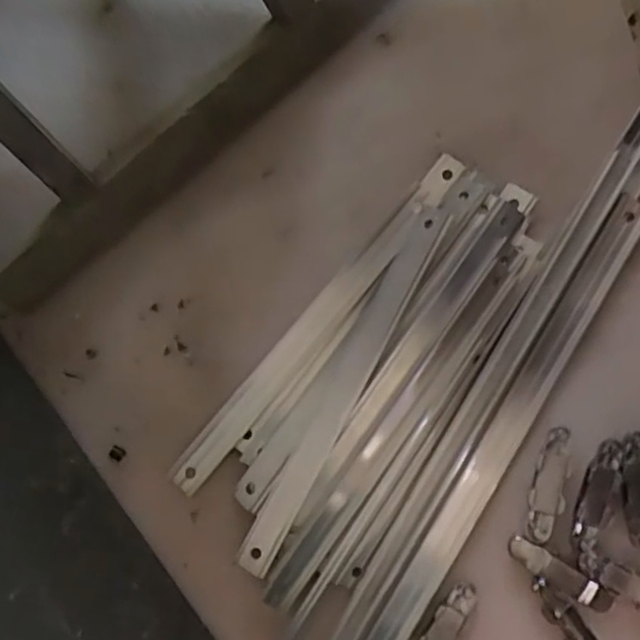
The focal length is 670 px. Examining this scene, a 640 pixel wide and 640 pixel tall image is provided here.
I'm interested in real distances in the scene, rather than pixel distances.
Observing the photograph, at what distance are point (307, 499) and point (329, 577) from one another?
0.146ft

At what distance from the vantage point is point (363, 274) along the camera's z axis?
38.3cm

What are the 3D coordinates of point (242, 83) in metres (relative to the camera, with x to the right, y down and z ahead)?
(-0.045, -0.137, 0.390)

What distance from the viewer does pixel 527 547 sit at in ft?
1.184

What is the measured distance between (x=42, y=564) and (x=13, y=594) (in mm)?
16

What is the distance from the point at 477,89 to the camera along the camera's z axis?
399 millimetres

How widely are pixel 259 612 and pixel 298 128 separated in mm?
277

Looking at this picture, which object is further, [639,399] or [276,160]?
[276,160]

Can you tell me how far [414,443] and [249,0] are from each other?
0.282 meters

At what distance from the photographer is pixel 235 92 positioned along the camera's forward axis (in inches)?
15.27

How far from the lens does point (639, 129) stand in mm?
383

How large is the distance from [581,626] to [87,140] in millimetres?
395

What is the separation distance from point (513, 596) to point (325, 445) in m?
0.128

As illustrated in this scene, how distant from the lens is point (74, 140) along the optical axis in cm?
41.6

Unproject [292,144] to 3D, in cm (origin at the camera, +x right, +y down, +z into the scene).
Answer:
(-1.7, -10.4, 39.9)

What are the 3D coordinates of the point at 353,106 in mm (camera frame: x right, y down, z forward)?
(21, -129, 408)

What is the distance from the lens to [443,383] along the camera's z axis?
0.366 m

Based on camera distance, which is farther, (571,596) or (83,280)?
(83,280)

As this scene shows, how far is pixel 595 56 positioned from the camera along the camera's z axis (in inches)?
15.82

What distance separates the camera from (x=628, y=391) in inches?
14.38

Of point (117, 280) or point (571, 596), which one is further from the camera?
point (117, 280)
